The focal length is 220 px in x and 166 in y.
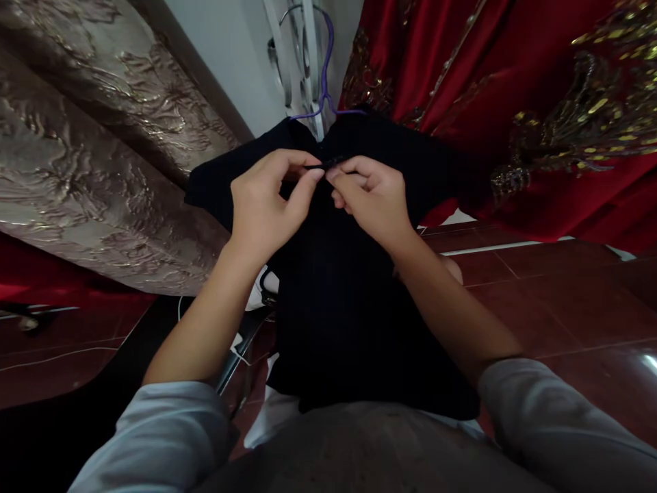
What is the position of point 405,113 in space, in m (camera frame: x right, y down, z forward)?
(0.145, -0.333, 0.416)

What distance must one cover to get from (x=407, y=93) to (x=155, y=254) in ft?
1.968

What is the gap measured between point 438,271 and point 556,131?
0.789ft

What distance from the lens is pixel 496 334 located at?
0.254 meters

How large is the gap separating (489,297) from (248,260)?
146.7cm

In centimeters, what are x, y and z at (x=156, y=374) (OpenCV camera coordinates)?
(-18.0, 17.7, 22.2)

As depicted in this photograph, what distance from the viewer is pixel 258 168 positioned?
0.177 m

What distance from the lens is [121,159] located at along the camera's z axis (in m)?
0.293

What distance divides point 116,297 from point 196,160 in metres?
0.558

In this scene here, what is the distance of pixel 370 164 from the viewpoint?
0.218m

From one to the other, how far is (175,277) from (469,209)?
608 mm

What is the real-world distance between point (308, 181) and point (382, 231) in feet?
0.322

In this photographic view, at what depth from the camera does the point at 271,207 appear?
186 millimetres

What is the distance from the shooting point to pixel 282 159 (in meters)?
0.179

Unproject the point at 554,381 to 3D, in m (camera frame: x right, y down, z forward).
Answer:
(0.214, 0.169, 0.219)

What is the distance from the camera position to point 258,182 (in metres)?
0.175

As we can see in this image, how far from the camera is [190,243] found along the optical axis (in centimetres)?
44.1

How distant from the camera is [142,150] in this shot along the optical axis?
363 mm
